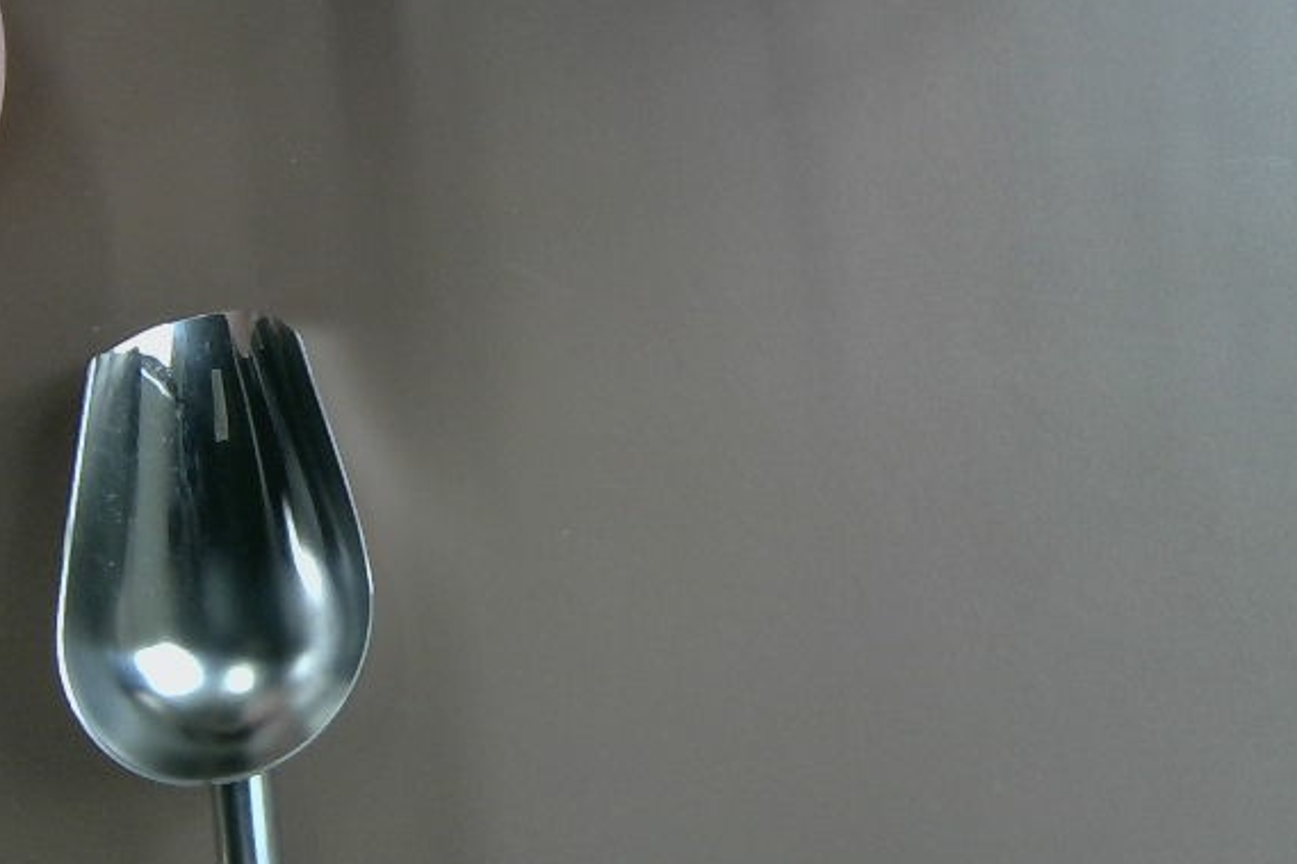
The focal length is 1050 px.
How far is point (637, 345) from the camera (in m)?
0.367
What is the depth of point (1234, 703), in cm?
36.5
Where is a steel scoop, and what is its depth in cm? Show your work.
Position in the image: (215, 555)
Endpoints: (214, 315), (214, 787)
Apparent span = 787 - 315 = 472 px
True span ≈ 14.9 cm
Depth = focal length × true span / apparent span = 1050 × 14.9 / 472 = 33.1 cm
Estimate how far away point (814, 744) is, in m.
0.363
